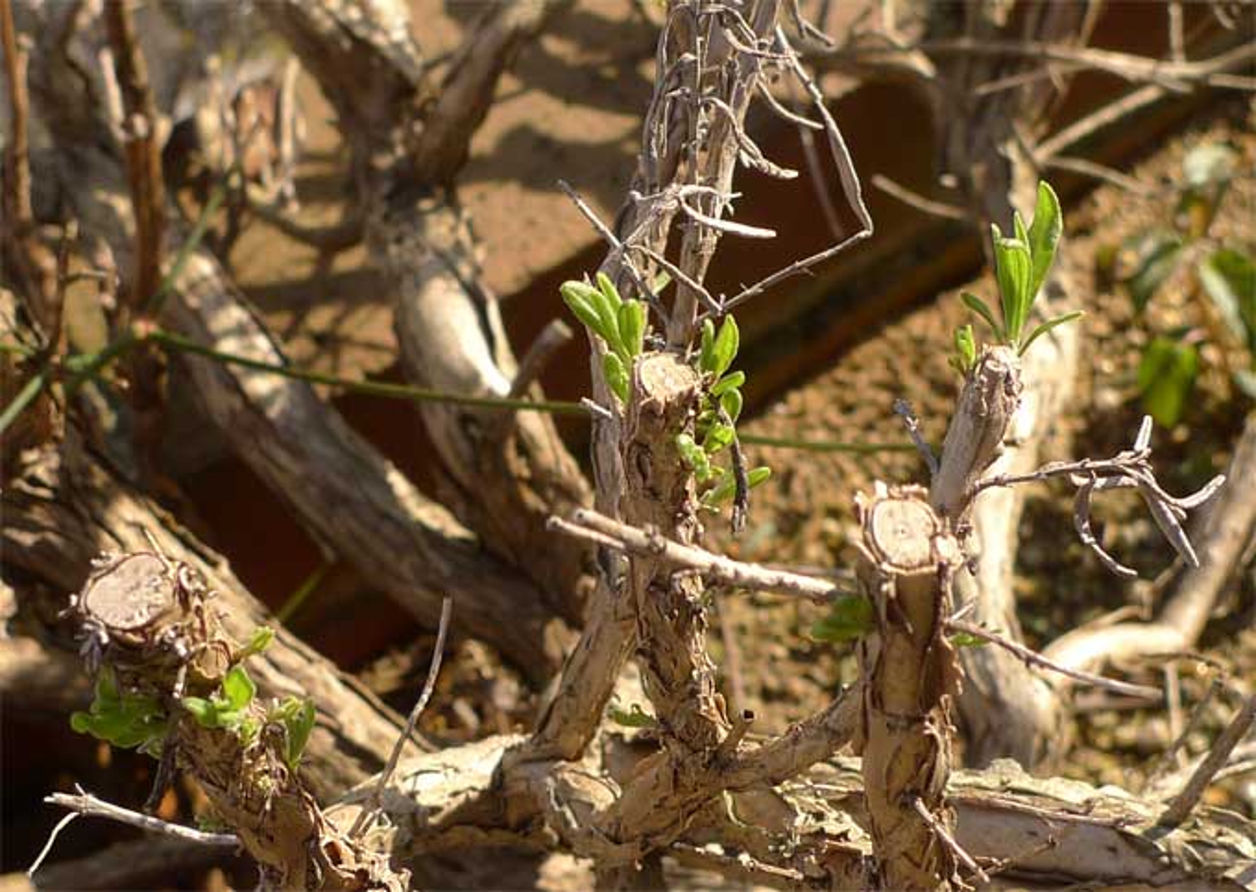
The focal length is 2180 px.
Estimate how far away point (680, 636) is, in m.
0.271
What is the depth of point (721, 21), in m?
0.270
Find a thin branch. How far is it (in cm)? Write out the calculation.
Position in the image: (695, 556)
Edge pixels: (551, 519), (846, 593)
Size in the image = sqrt((846 - 551)^2 + (593 - 519)^2) = 304 px
Real size ≈ 3.1 cm
Distance from the camera = focal length * real size / size in the image = 2180 * 3.1 / 304 = 22.2 cm
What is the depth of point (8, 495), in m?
0.372
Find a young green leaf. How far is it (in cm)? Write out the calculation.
Position in the image: (1044, 237)
Edge pixels: (1031, 301), (1050, 187)
Size in the image = sqrt((1050 - 1031)^2 + (301 - 187)^2) = 116 px
Real size ≈ 1.3 cm
Distance from the camera = focal length * real size / size in the image = 2180 * 1.3 / 116 = 24.4 cm
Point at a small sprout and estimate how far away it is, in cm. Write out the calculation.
Position in the image: (1018, 277)
Edge pixels: (966, 370), (1053, 191)
Size in the image = sqrt((1053 - 966)^2 + (370 - 191)^2) = 199 px
Real size ≈ 2.2 cm
Distance from the camera = focal length * real size / size in the image = 2180 * 2.2 / 199 = 24.1 cm
